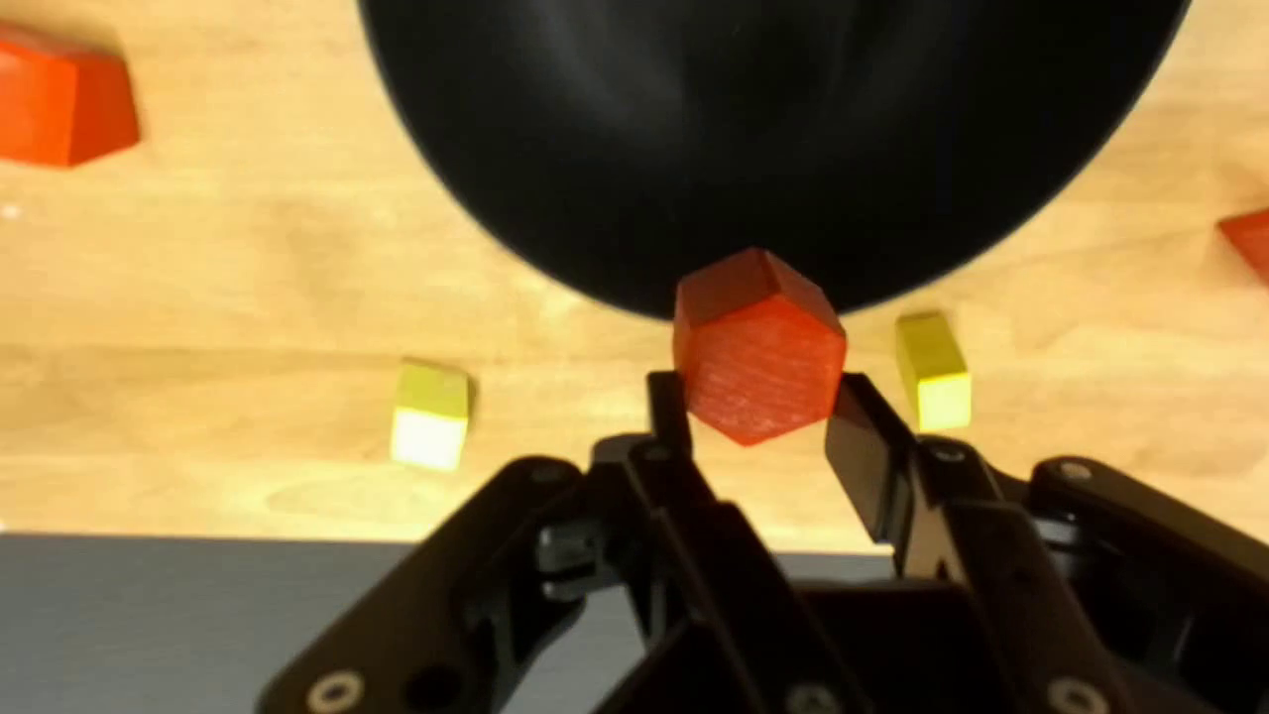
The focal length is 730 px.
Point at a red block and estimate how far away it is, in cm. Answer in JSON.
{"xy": [762, 362], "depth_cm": 15.6}
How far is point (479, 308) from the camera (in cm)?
29.3
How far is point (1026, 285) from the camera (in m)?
0.278
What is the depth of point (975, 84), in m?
0.194
